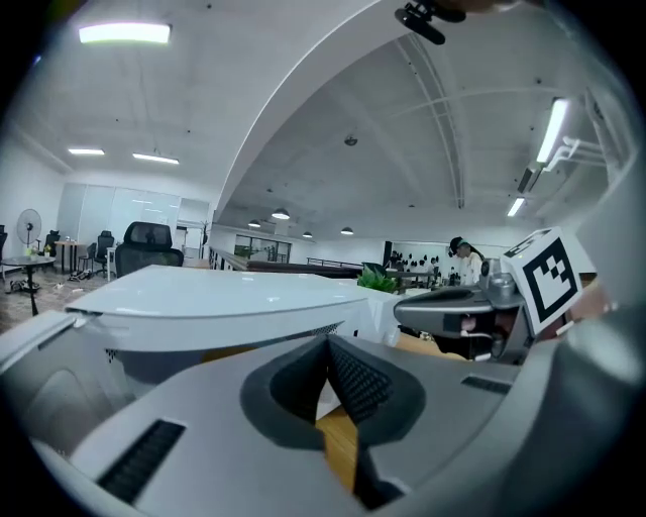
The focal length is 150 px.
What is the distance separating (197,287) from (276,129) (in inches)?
59.56

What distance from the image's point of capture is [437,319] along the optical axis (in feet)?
0.40

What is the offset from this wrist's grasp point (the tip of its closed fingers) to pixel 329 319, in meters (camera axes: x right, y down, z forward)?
(0.001, 0.026, 0.080)

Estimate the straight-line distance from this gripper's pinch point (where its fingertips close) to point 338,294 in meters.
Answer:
0.13

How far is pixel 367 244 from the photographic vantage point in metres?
6.10

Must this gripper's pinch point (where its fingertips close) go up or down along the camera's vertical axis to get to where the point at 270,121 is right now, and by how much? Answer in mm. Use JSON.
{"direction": "up", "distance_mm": 1201}

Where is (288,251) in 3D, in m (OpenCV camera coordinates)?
(-1.508, -0.296, 6.493)

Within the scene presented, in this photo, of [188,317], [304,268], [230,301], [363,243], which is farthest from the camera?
[363,243]

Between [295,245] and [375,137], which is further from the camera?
[295,245]

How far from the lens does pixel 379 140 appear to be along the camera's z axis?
8.023ft

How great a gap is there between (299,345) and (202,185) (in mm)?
5596

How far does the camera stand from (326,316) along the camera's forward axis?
184 mm

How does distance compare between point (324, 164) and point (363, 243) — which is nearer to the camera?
point (324, 164)

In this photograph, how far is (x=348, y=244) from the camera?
635.8 centimetres

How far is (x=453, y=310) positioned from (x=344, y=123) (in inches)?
126.51

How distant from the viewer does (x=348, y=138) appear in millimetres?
1895

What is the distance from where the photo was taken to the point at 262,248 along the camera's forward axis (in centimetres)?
604.2

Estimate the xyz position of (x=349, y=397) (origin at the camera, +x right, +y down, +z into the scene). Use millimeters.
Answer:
(16, 83, 72)

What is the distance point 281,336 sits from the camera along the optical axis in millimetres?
144

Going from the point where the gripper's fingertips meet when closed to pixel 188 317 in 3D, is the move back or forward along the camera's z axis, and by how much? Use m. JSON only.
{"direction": "back", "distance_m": 0.023}

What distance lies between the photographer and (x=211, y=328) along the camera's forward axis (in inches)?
3.88

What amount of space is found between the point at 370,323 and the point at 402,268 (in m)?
6.40

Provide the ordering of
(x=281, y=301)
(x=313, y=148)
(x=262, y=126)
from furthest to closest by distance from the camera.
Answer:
1. (x=313, y=148)
2. (x=262, y=126)
3. (x=281, y=301)

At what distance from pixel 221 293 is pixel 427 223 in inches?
237.96

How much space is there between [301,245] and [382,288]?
626.3 cm

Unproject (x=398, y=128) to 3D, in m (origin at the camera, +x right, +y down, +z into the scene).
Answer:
(1.332, -2.308, 2.045)

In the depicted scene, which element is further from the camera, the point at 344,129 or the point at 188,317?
the point at 344,129
